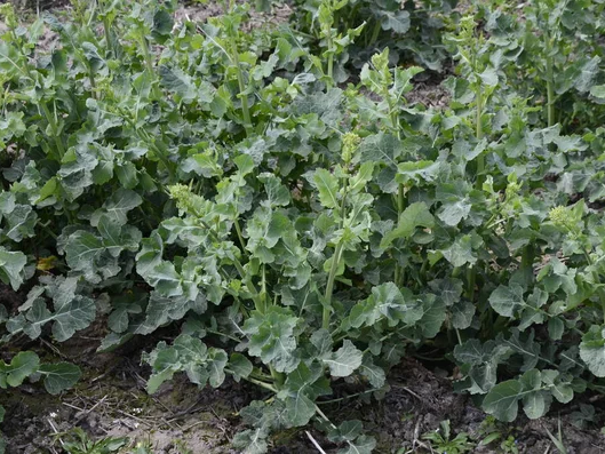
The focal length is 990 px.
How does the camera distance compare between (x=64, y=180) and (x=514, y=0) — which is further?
(x=514, y=0)

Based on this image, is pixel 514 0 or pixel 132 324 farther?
pixel 514 0

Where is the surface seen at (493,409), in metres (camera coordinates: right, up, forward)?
(0.61, -0.58, 3.14)

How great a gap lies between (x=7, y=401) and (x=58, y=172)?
0.81 meters

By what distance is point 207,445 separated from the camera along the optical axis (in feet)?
10.7

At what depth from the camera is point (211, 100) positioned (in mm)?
3614

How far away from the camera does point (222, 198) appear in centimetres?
307

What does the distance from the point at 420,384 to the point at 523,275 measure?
52 cm

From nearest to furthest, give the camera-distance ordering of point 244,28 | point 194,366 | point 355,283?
point 194,366 < point 355,283 < point 244,28

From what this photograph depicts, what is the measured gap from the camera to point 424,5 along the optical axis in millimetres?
5127

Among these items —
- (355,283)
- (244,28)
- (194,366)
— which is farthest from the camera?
(244,28)

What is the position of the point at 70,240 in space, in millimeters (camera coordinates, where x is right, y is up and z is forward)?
(-814, -48, 3466)

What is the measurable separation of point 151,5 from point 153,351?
1.55m

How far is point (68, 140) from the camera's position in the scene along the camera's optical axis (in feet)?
12.0

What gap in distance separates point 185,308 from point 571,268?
50.4 inches

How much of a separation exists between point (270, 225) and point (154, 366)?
57 centimetres

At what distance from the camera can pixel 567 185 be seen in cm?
382

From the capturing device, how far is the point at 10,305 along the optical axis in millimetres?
3681

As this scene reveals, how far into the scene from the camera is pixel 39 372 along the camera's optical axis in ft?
10.7

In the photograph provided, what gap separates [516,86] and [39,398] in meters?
2.56

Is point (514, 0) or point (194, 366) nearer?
point (194, 366)

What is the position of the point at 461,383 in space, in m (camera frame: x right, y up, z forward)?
(0.53, -0.52, 3.27)

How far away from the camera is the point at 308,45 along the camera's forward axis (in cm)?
507
